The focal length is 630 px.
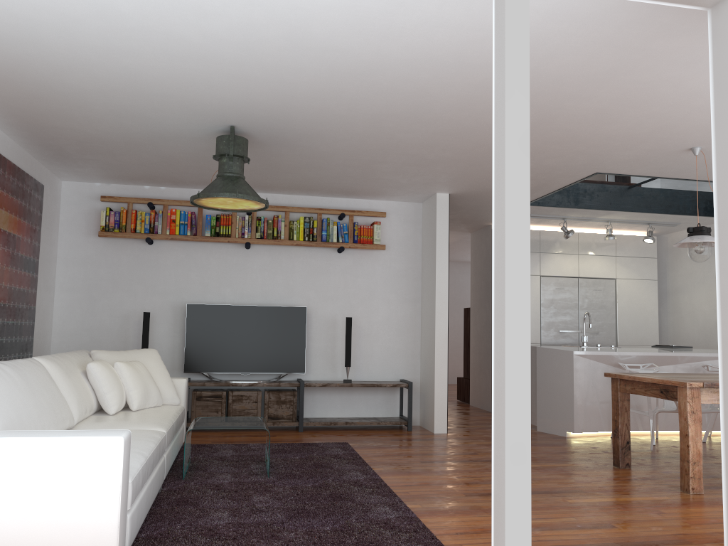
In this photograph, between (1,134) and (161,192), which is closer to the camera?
(1,134)

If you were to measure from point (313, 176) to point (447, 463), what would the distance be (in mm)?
2911

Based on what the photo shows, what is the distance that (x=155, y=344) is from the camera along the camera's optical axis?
653 centimetres

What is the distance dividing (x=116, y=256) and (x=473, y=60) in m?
4.54

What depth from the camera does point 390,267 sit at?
7087mm

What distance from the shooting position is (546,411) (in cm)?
667

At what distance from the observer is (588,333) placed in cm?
855

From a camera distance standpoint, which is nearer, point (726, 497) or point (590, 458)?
point (726, 497)

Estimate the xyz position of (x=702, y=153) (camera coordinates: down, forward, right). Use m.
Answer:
(-0.94, 4.93, 2.65)

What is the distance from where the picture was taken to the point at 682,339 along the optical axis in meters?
8.65

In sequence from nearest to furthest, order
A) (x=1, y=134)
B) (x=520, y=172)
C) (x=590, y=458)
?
1. (x=520, y=172)
2. (x=1, y=134)
3. (x=590, y=458)

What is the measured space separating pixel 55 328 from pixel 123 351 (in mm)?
1711

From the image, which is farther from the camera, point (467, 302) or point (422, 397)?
point (467, 302)

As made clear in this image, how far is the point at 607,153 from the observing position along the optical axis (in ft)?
16.8

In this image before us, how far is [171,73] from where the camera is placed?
3.69 meters

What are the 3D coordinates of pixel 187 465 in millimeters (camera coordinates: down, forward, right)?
(1358, 4453, -1248)

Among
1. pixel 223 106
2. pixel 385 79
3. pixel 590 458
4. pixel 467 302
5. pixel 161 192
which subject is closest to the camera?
pixel 385 79

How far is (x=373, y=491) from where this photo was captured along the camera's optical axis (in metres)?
3.99

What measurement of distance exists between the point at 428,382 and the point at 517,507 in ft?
15.8

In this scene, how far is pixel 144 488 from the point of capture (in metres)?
3.10

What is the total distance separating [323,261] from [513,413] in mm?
5081

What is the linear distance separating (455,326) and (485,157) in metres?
8.00

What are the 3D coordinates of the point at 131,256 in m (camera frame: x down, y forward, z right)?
(-0.17, 6.57, -2.42)
